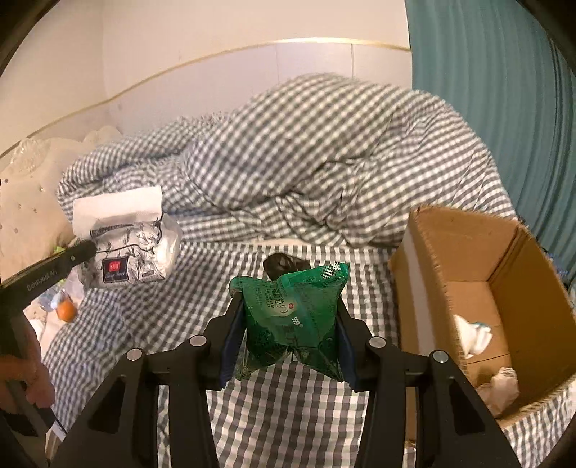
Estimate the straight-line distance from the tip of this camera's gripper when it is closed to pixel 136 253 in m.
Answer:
0.15

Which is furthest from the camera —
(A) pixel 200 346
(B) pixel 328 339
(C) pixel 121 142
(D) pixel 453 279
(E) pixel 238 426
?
(C) pixel 121 142

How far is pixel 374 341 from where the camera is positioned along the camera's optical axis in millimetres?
73

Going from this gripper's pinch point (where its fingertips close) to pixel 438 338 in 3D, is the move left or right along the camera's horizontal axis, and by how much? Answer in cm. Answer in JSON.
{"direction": "right", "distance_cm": 12.6}

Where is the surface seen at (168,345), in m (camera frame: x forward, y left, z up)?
(0.286, 0.188, -0.163)

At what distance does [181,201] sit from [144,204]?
0.28 m

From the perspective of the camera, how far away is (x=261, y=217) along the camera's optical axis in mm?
456

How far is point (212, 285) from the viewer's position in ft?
1.28

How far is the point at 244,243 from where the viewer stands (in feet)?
1.57

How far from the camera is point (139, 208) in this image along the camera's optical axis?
0.571 feet

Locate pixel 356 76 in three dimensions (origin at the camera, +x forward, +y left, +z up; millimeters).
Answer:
(876, -357, 858)

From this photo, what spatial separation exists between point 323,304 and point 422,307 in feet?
0.50

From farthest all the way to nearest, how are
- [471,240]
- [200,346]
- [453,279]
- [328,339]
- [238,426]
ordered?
1. [453,279]
2. [471,240]
3. [238,426]
4. [328,339]
5. [200,346]

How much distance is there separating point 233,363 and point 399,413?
0.06 meters

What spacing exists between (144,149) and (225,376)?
1.959ft

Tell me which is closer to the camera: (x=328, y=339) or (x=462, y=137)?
(x=328, y=339)

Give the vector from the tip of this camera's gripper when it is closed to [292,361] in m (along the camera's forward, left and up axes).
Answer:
(0.141, -0.004, -0.125)

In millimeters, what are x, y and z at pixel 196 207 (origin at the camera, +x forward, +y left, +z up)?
(437, 193, 71)

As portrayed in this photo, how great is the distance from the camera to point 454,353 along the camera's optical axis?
0.11 metres

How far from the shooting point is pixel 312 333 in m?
0.10

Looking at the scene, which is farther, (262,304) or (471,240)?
(471,240)

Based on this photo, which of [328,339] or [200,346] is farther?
[328,339]

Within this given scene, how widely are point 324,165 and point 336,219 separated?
10.1 cm

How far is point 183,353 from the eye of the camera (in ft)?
0.21

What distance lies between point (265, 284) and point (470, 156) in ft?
1.61

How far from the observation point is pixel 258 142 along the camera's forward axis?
0.36 metres

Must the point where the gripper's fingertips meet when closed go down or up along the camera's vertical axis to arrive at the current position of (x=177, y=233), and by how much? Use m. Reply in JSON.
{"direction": "up", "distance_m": 0.045}
